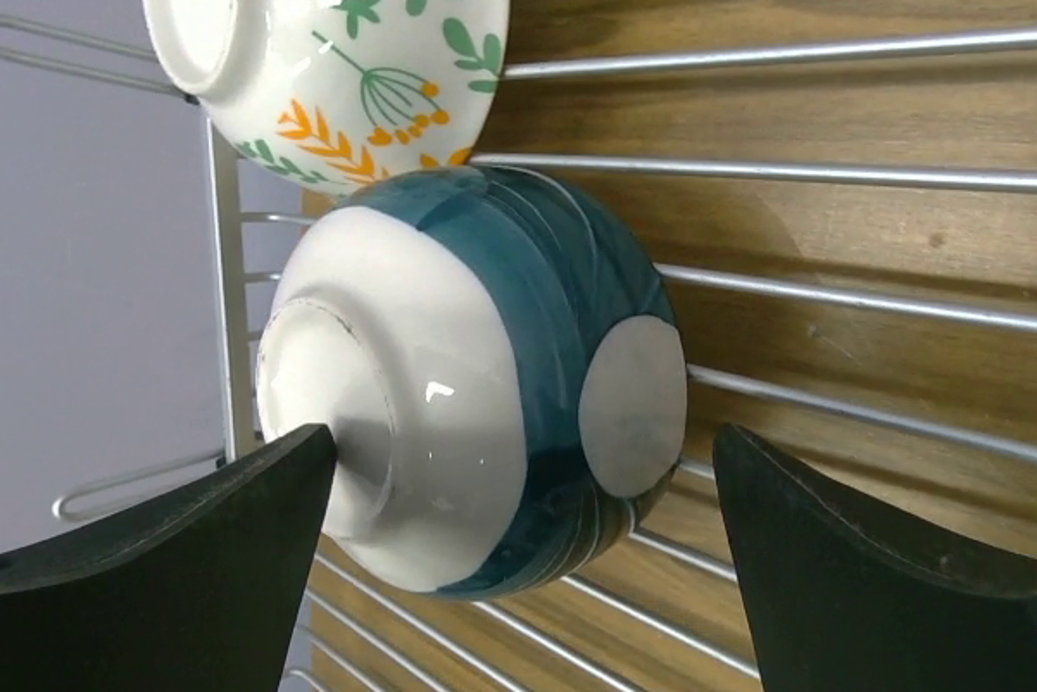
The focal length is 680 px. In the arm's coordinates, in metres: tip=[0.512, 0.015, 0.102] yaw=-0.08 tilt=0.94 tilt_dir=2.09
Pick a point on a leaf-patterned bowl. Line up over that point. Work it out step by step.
Leaf-patterned bowl: pixel (342, 54)
Going straight down, the gripper lands at: (522, 440)
Offset right in the picture ≈ -0.051 m
Offset up in the picture ≈ 0.089 m
Picture right, in the arm's axes = (cos(yaw), sin(yaw)) = (cos(-0.08), sin(-0.08)) = (0.997, -0.080)
Picture up, in the arm's axes = (-sin(yaw), cos(yaw)) = (0.080, 0.997)
Move = offset right × picture right + offset up × picture up = -0.051 × (0.997, -0.080) + 0.089 × (0.080, 0.997) = (-0.044, 0.093) m
Target = tip + move = (0.512, 0.015) + (-0.044, 0.093) = (0.468, 0.108) m
Length of the move = √((-0.044)² + 0.093²) = 0.103 m
Lined up before moving (within 0.02 m)? 0.103 ≥ 0.02, so no
